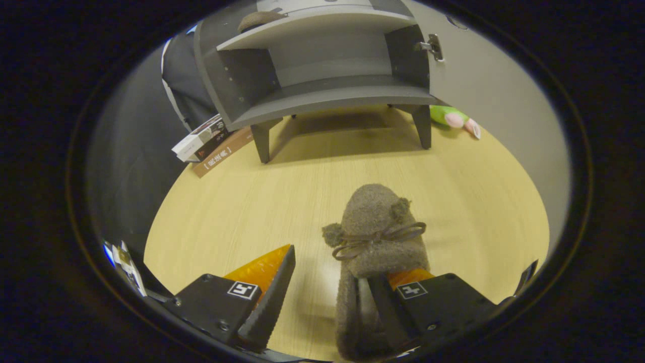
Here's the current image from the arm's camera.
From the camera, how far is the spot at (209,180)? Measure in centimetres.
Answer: 14.9 centimetres
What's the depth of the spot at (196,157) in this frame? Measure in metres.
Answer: 0.143 metres
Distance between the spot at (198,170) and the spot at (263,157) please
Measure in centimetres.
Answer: 9.6 centimetres
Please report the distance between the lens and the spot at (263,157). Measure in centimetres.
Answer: 13.9 centimetres
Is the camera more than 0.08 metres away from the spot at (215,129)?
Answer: Yes
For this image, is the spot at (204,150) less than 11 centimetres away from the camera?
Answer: No
